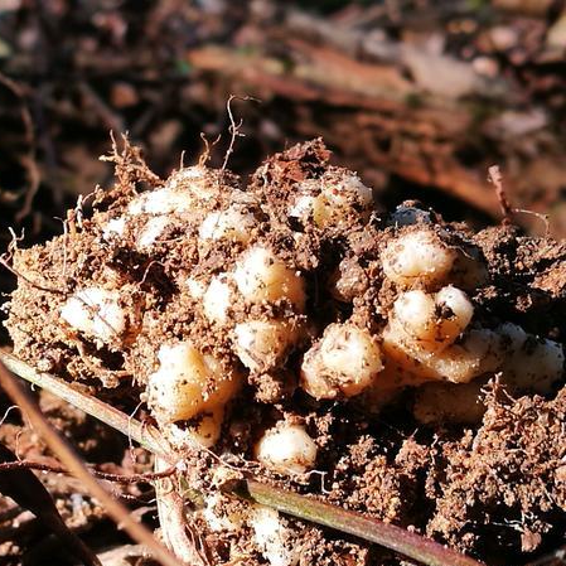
Operator: For my lab report, what is the width of the pale yellow tuber at (188,383)?
Robot: approximately 1.7 cm
Operator: What depth does the camera see the dried twig at (23,465) at?
Robot: approximately 30.6 cm
Operator: Let me know the depth of the pale yellow tuber at (188,383).
Robot: approximately 28.4 cm
